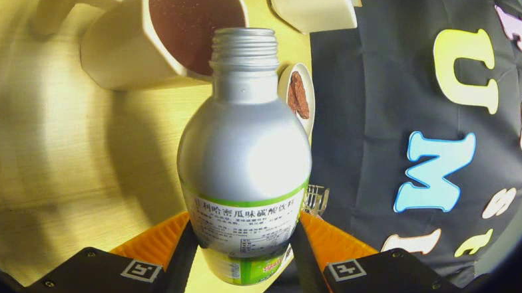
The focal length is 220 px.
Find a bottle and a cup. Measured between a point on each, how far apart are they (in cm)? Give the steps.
Bottle: at (244, 159), depth ≈ 7.7 cm
Cup: at (132, 46), depth ≈ 8.6 cm
Gap in the image plane ≈ 7.7 cm
Depth gap = 8.6 − 7.7 = 0.9 cm
Straight-line distance = √(gap in the image plane² + depth gap²) = √(7.7² + 0.9²) = 7.8 cm
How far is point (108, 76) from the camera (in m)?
0.122
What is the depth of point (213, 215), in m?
0.088
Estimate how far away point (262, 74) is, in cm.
8.2
